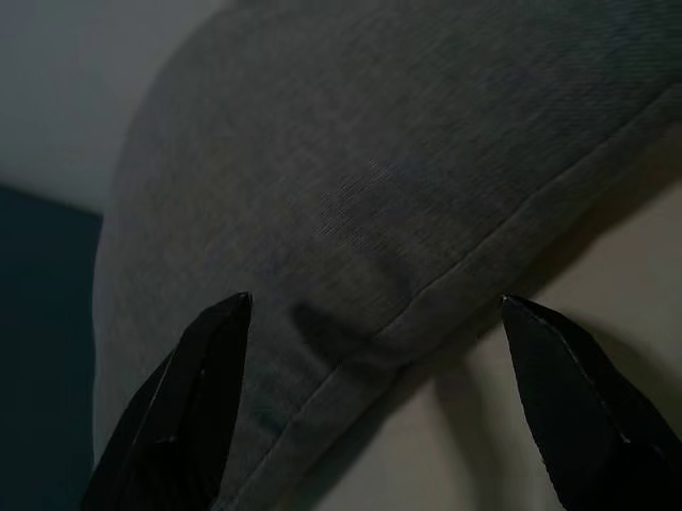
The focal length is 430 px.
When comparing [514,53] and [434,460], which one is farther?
[434,460]

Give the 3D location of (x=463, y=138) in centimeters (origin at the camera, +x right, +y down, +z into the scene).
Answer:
(2.9, -2.7, 10.3)

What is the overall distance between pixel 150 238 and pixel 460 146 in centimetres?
11.5

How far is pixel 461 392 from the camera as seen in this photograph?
0.480 feet

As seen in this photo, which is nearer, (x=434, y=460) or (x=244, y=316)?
(x=244, y=316)

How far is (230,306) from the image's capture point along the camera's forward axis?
10.0 centimetres

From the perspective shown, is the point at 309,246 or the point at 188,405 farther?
the point at 309,246

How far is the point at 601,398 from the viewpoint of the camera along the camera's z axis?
7.3 centimetres

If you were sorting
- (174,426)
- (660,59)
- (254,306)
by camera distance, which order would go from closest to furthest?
(174,426) < (660,59) < (254,306)

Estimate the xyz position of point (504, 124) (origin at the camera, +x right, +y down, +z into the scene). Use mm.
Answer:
(38, -29, 100)

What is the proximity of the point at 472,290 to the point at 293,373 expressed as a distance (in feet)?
0.191

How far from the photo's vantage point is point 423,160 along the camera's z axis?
106 mm

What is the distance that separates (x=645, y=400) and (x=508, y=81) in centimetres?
7.1

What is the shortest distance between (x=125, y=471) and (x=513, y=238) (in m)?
0.097

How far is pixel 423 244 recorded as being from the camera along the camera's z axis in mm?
112

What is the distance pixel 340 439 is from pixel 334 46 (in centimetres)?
15.1

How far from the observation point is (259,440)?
141 millimetres

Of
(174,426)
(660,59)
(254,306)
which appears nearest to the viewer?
(174,426)

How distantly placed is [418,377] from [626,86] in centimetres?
11.4

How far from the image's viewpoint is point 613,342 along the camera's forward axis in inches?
4.67

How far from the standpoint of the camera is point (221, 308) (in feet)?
0.325

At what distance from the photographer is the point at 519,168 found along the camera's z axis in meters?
0.102

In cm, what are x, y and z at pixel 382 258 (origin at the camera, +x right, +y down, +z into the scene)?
(1.1, 0.2, 11.5)
